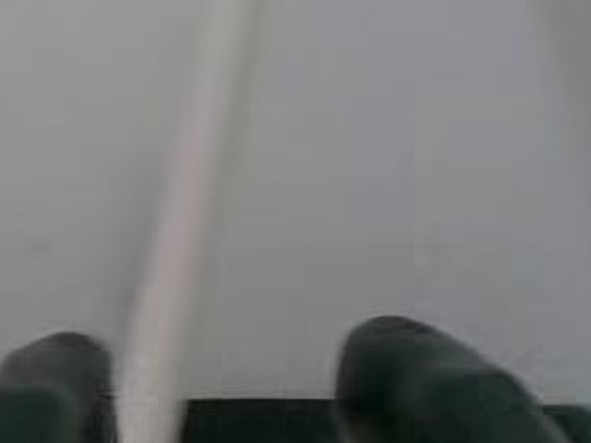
* **the surface at (7, 425) depth from viewpoint:** 6.7 centimetres
* **depth reading for the surface at (73, 347):** 8.5 centimetres
* **the surface at (475, 427) depth:** 7.2 centimetres
* **depth reading for the surface at (413, 365):** 8.5 centimetres
* **est. distance the surface at (7, 425) to the surface at (379, 347):** 4.4 centimetres
* **sensor-to-surface at (379, 347) distance:** 9.5 centimetres
* **sensor-to-surface at (411, 429) distance:** 7.8 centimetres
